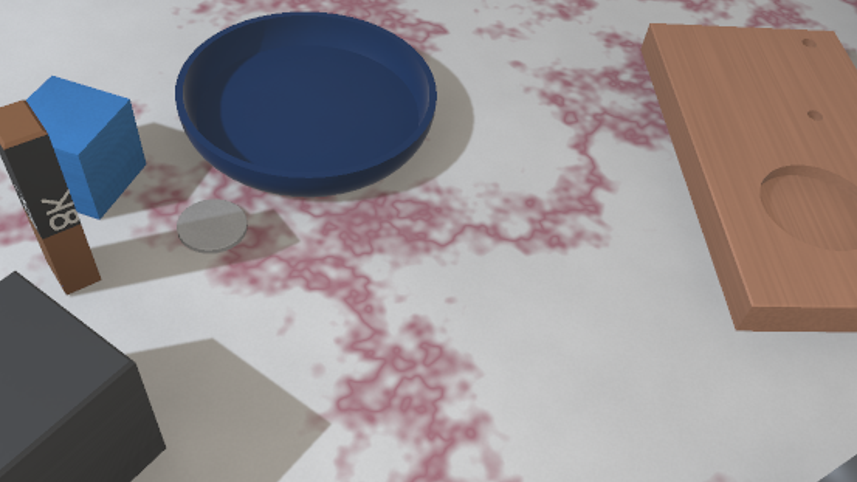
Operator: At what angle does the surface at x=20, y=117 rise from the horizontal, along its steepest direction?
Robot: 1 degree
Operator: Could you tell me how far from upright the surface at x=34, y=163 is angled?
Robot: 0 degrees
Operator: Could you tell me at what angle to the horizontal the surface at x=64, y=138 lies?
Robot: 0 degrees
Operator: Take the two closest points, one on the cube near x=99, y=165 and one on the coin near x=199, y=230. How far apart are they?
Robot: 2 centimeters
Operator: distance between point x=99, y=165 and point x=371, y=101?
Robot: 9 centimeters
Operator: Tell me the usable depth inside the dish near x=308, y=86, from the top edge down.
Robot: 1 centimeter
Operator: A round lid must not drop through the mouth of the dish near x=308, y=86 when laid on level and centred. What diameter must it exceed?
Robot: 8 centimeters
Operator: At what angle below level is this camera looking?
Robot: 48 degrees
